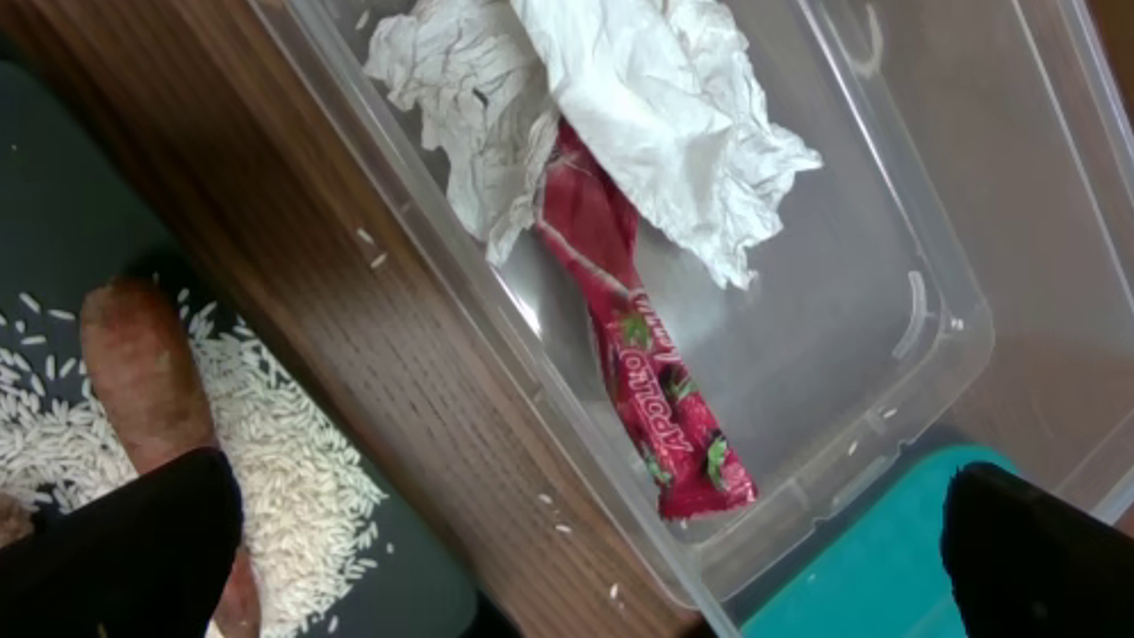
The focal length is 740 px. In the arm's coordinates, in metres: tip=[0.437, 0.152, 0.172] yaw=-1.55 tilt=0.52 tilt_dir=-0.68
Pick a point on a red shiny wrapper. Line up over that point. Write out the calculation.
Red shiny wrapper: at (588, 215)
Spot straight below the gripper: (423, 293)
Gap right in the picture ~ 0.051 m
Gap up in the picture ~ 0.028 m
Picture right, in the arm's axes = (cos(yaw), sin(yaw)) = (cos(-1.55), sin(-1.55)) = (0.021, -1.000)
Picture up, in the arm's axes = (-sin(yaw), cos(yaw)) = (1.000, 0.021)
Move = gap right * picture right + gap up * picture up = 0.051 * (0.021, -1.000) + 0.028 * (1.000, 0.021) = (0.029, -0.050) m
Goal = tip + move = (0.437, 0.152) + (0.029, -0.050) = (0.466, 0.102) m
Distance to move = sqrt(0.029**2 + (-0.050)**2) = 0.058 m
Lined up to begin with (within 0.02 m)? 0.058 >= 0.02, so no
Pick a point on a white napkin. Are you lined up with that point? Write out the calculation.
White napkin: at (563, 23)
Spot straight below the gripper: (423, 293)
Gap right in the picture ~ 0.036 m
Gap up in the picture ~ 0.086 m
Picture right, in the arm's axes = (cos(yaw), sin(yaw)) = (cos(-1.55), sin(-1.55)) = (0.021, -1.000)
Picture up, in the arm's axes = (-sin(yaw), cos(yaw)) = (1.000, 0.021)
Move = gap right * picture right + gap up * picture up = 0.036 * (0.021, -1.000) + 0.086 * (1.000, 0.021) = (0.087, -0.034) m
Goal = tip + move = (0.437, 0.152) + (0.087, -0.034) = (0.524, 0.118) m
Distance to move = sqrt(0.087**2 + (-0.034)**2) = 0.093 m
Lined up (within 0.02 m)? 0.093 >= 0.02, so no
